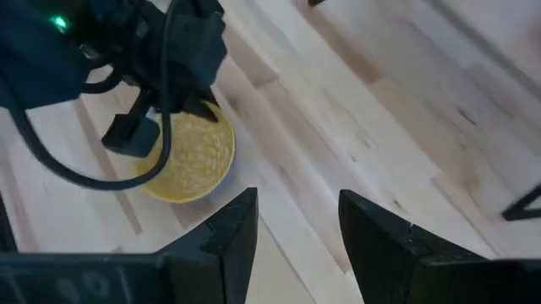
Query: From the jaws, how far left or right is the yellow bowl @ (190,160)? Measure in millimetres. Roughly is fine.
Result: 118 mm to the left.
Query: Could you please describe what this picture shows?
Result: A black robotic gripper with a cable is positioned over a round yellow bowl on a light wood-plank surface, with another gripper's dark jaws at the bottom edge.
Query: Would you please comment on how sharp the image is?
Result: The image is somewhat soft and blurry, with little fine detail.
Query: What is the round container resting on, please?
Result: A light wood-plank surface
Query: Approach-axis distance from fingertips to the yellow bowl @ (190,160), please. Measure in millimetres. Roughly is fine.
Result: Roughly 233 mm.
